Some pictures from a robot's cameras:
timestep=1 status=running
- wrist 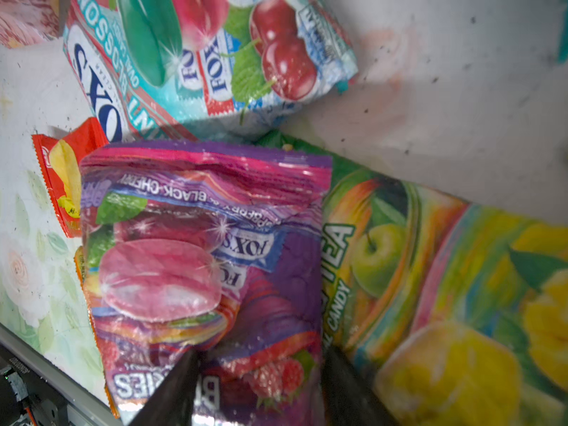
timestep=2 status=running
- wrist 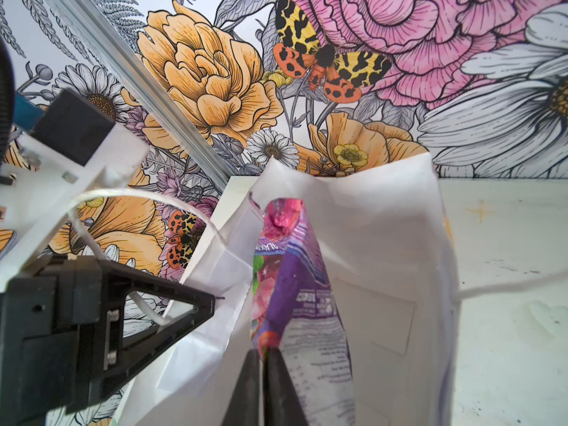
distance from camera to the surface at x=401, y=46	28.4 cm
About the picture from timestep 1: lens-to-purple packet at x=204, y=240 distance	7.9 cm
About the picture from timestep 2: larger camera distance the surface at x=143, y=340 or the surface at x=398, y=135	the surface at x=398, y=135
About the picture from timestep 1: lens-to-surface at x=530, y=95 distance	9.2 cm
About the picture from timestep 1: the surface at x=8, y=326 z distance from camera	28.3 cm
